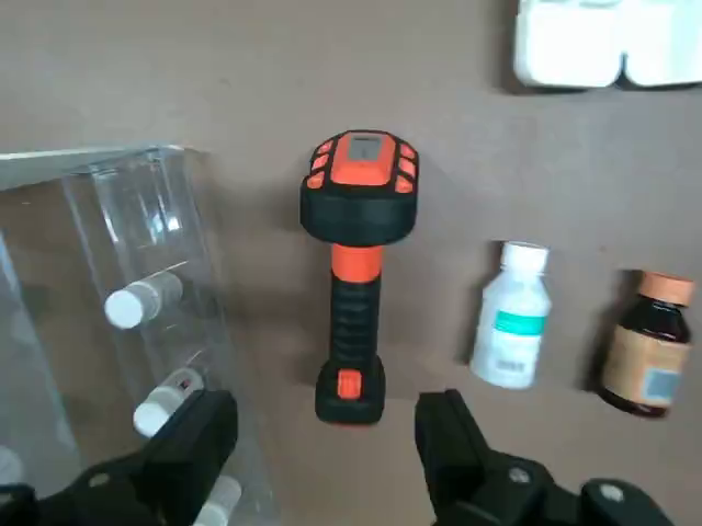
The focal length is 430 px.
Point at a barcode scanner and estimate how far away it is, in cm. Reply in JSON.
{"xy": [357, 274], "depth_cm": 25.2}
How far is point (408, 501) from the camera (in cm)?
37.4
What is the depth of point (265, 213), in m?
0.328
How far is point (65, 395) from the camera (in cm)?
37.6
